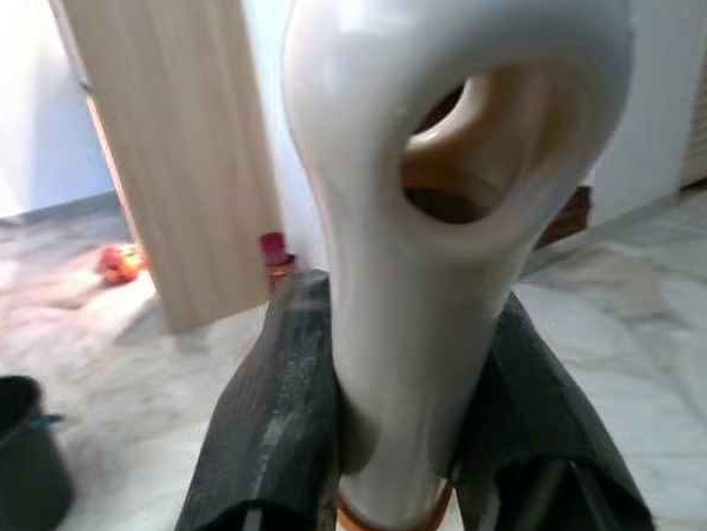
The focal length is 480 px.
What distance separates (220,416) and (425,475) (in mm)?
32

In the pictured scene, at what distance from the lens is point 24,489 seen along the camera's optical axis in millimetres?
852

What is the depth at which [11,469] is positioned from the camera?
828mm

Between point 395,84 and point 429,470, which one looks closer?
point 395,84

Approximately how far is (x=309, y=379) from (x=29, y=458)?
101.8cm

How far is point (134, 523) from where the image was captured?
907mm

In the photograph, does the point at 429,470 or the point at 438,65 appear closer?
the point at 438,65

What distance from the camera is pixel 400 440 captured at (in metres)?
0.067

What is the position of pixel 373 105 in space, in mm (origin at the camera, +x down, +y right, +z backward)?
(-17, 2, -51)

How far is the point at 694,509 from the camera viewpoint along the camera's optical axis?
82.4 centimetres

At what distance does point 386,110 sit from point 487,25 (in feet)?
0.041

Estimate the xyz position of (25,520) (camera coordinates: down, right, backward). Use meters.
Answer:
(0.457, -0.587, -0.872)

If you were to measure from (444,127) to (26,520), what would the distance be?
111.1 centimetres

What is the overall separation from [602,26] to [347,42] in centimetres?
2.6

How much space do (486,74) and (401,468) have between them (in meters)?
0.055

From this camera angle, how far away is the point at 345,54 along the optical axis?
5.0 cm

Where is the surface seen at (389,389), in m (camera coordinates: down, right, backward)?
(0.016, 0.005, -0.063)

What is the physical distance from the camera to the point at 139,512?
92.2 centimetres

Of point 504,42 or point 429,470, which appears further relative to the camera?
point 429,470

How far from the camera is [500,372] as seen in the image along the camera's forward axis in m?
0.065

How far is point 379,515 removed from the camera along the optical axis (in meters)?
0.080
